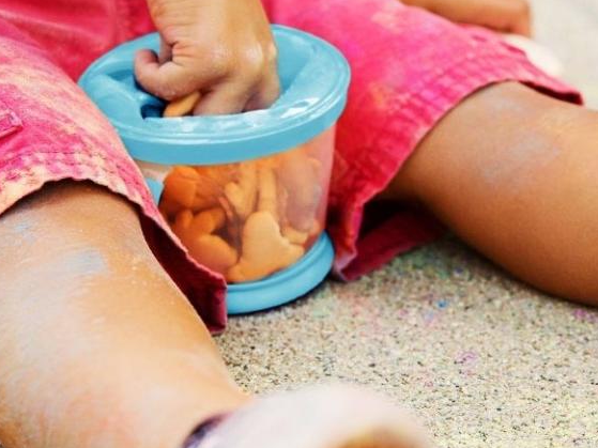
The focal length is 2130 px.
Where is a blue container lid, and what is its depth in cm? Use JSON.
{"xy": [223, 134], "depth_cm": 70.7}
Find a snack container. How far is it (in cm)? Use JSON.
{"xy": [240, 168], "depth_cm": 72.8}
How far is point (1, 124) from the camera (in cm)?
66.9
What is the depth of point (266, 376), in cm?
70.7
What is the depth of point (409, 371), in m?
0.708
